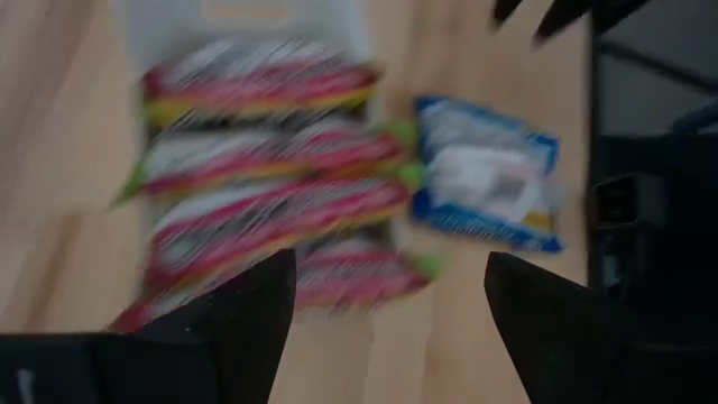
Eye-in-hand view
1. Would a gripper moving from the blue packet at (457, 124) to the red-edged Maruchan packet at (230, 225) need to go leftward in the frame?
yes
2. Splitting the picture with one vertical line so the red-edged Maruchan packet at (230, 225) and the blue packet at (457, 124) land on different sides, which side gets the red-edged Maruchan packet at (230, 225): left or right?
left
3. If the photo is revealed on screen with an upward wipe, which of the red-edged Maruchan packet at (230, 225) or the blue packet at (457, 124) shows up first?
the red-edged Maruchan packet
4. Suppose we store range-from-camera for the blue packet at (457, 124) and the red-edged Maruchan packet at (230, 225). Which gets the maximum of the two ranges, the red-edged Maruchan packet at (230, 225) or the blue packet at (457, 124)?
the blue packet
